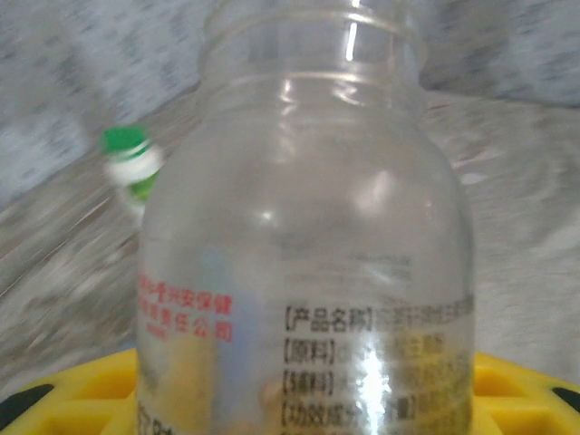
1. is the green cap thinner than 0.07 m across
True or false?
true
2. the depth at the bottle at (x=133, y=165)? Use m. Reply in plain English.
The distance from the camera to the bottle at (x=133, y=165) is 0.327 m.
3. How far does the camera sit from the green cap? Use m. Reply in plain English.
The green cap appears at a camera distance of 0.322 m.
